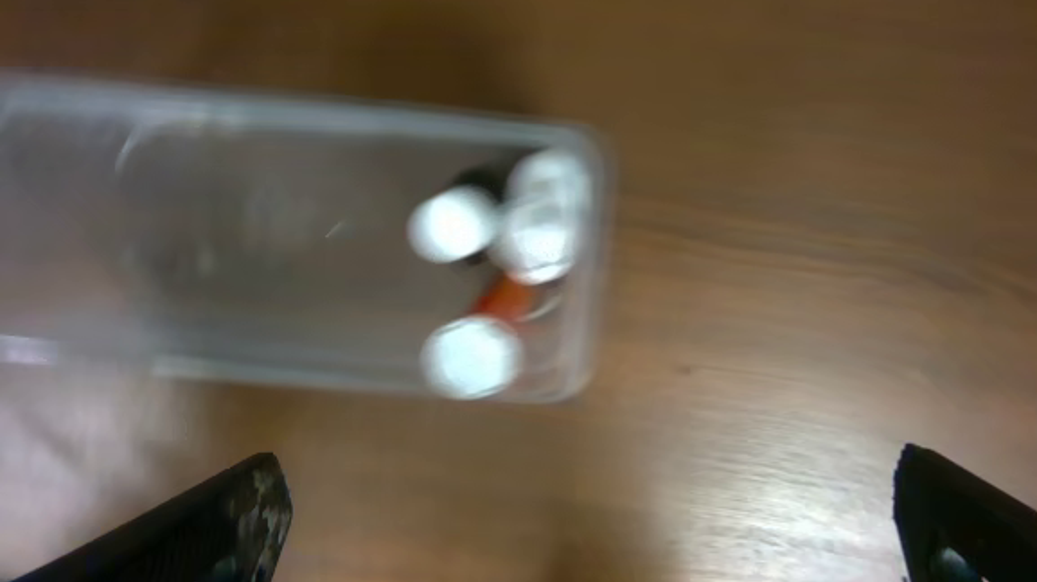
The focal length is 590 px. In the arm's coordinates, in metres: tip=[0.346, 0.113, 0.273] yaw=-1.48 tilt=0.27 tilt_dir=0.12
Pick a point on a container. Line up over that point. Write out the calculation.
Container: at (209, 259)
Where the gripper would land: (576, 259)
Offset right in the image ≈ -0.241 m
Offset up in the image ≈ -0.003 m
Image right, in the arm's axes = (cos(yaw), sin(yaw)) = (cos(-1.48), sin(-1.48)) = (0.091, -0.996)
Image up, in the arm's axes = (-sin(yaw), cos(yaw)) = (0.996, 0.091)
Move = offset right × image right + offset up × image up = -0.241 × (0.091, -0.996) + (-0.003) × (0.996, 0.091) = (-0.025, 0.240) m
Goal = tip + move = (0.346, 0.113) + (-0.025, 0.240) = (0.321, 0.353) m
Length of the move = √((-0.025)² + 0.240²) = 0.241 m
Lined up before the move (within 0.02 m)? 0.241 ≥ 0.02, so no
